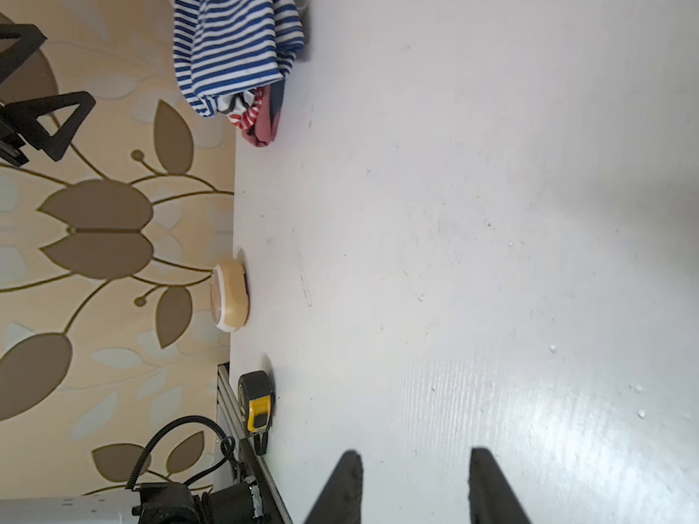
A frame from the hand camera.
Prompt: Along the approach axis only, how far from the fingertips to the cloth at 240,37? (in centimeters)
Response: 35.6

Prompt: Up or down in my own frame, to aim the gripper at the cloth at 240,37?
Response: up

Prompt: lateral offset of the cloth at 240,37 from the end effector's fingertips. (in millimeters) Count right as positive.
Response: -166

